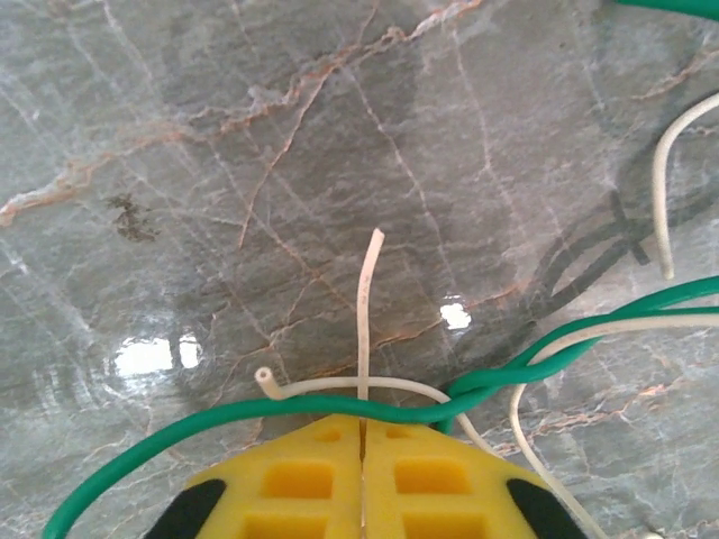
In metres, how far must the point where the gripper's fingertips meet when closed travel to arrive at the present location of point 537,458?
0.041

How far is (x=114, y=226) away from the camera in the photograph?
2.81 inches

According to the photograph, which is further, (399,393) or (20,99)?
(399,393)

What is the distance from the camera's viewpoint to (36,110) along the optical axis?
0.064m

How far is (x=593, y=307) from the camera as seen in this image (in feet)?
0.283

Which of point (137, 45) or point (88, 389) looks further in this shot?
point (88, 389)

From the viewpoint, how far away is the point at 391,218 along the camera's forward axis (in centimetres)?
7.5

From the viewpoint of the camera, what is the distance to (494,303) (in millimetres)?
84

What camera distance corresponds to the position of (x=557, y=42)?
0.067 metres

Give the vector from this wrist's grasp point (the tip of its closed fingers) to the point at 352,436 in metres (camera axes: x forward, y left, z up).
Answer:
(-0.016, 0.002, 0.005)

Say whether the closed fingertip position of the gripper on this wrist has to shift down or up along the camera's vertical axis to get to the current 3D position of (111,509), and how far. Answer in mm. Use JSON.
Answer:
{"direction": "down", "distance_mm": 18}

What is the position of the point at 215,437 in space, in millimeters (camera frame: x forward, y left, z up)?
(90, 31, -35)

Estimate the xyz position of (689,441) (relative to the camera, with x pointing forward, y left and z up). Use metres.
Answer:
(0.103, -0.077, -0.042)

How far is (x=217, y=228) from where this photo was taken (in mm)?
73

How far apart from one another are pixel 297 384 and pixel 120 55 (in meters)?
0.062

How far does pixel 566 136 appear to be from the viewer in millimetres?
73

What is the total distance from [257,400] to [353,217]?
4.1 centimetres

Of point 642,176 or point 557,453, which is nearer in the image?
point 642,176

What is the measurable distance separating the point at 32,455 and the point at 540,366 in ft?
0.339

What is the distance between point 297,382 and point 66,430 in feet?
0.152

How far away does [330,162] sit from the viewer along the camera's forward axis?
0.232 feet

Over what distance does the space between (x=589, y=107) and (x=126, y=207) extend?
3.02 inches

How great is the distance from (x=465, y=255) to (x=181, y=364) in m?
0.057

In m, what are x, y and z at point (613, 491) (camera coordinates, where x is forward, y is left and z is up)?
(0.107, -0.062, -0.056)

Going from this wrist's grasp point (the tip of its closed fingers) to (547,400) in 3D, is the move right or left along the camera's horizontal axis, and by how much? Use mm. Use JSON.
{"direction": "right", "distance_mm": 39}
